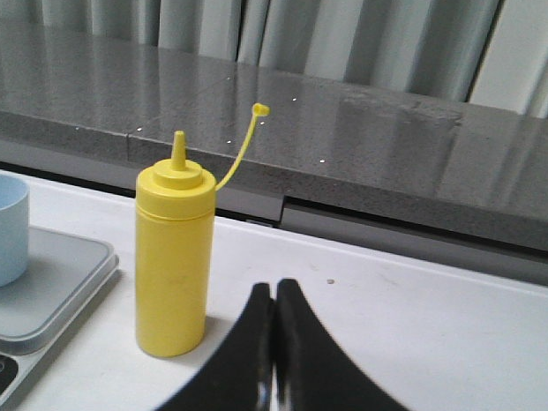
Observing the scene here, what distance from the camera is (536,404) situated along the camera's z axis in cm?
40.1

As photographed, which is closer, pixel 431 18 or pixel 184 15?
pixel 431 18

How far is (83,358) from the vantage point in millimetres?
382

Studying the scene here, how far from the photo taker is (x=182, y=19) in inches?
44.19

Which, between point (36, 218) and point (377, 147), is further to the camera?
point (377, 147)

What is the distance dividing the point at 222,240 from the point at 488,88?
80.5 cm

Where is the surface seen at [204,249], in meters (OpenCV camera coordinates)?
(-0.056, 0.035, 0.350)

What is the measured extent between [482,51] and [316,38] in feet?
1.302

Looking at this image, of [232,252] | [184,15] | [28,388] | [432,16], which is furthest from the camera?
[184,15]

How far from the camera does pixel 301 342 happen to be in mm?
83

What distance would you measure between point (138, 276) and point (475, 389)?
12.66 inches

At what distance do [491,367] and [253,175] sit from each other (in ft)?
1.122

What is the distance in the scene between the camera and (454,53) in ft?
3.416

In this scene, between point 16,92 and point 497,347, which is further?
point 16,92

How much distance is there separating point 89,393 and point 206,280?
0.126 metres

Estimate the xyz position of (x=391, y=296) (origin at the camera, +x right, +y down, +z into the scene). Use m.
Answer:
(0.137, 0.106, 0.511)

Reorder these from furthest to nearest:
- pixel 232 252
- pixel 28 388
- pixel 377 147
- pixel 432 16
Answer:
pixel 432 16
pixel 377 147
pixel 232 252
pixel 28 388

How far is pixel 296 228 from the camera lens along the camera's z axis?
2.025 ft

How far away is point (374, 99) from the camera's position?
0.958m

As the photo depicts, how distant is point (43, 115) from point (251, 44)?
0.619 m

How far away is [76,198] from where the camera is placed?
61.6 cm

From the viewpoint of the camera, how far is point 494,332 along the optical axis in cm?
48.0

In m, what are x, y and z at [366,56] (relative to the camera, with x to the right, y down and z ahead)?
(0.235, -0.380, 1.100)
